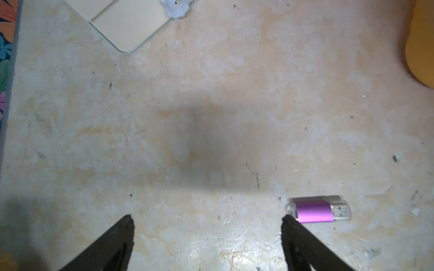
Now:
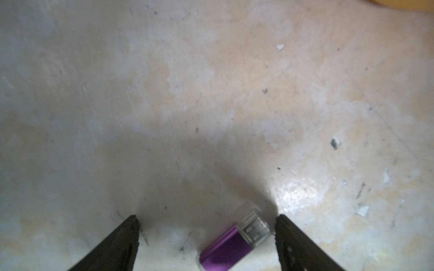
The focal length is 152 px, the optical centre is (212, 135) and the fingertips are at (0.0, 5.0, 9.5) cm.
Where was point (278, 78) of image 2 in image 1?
[360, 112]
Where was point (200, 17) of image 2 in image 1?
[319, 73]
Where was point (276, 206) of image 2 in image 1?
[349, 188]
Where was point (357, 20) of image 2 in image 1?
[414, 92]
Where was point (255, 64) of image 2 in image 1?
[347, 101]
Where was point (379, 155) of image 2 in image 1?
[428, 174]
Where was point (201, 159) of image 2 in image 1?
[305, 145]
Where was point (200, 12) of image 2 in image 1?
[320, 71]
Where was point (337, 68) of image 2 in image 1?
[399, 115]
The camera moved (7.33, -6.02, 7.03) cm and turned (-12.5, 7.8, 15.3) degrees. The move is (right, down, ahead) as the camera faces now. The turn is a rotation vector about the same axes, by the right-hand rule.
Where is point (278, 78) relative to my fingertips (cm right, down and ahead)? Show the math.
In image 1: (360, 112)
Lens distortion: small
Corrected for the turn = (360, 112) rotated by (12.5, -7.8, -15.3) degrees = (320, 46)
Parallax in x = 320 - 278 = 42 px
Pixels from centre = 320 - 212 = 108 px
Depth = (focal length · move right - pixels from centre · move ahead) / parallax = (152 · 7.33 - 108 · 7.03) / 42 = (1114.16 - 759.24) / 42 = 354.92 / 42 = 8.5 cm
Right of the camera = (x - centre x) · depth / focal length = (278 - 212) · 8.5 / 152 = 3.7 cm
Down from the camera = (y - centre y) · depth / focal length = (78 - 135) · 8.5 / 152 = -3.2 cm
Offset = (right, down, depth) - fingertips = (3.7, -3.2, 8.5) - (0.0, 5.0, 9.5) = (3.7, -8.2, -1.0) cm
If I closed now, would that point be between the fingertips? no
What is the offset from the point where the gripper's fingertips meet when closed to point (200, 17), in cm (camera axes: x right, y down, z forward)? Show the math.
In image 1: (319, 73)
Lens distortion: small
Corrected for the turn = (319, 73) rotated by (12.5, -7.8, -15.3) degrees = (278, 11)
Parallax in x = 278 - 200 = 78 px
Pixels from centre = 278 - 212 = 66 px
Depth = (focal length · move right - pixels from centre · move ahead) / parallax = (152 · 7.33 - 66 · 7.03) / 78 = (1114.16 - 463.98) / 78 = 650.18 / 78 = 8.3 cm
Right of the camera ≈ -0.6 cm
Down from the camera ≈ -6.1 cm
Offset = (right, down, depth) - fingertips = (-0.6, -6.1, 8.3) - (0.0, 5.0, 9.5) = (-0.6, -11.1, -1.2) cm
If I closed now, would that point be between the fingertips? no
